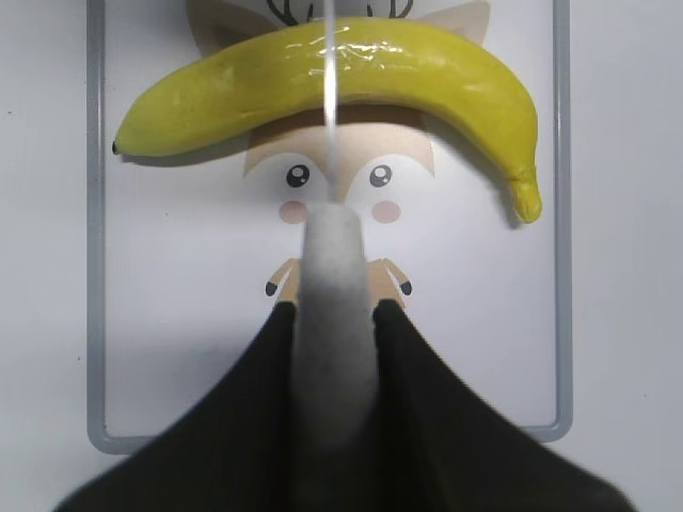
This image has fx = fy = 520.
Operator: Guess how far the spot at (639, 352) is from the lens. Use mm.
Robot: Maybe 249 millimetres.
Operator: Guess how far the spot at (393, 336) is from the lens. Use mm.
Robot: Roughly 100 millimetres from the viewpoint.
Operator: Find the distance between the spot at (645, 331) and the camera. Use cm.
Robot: It's about 24.9 centimetres away.
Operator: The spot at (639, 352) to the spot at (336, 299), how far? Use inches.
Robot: Around 8.0 inches.
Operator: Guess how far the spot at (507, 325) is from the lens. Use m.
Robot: About 0.242 metres.
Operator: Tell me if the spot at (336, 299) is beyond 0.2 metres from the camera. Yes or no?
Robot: no
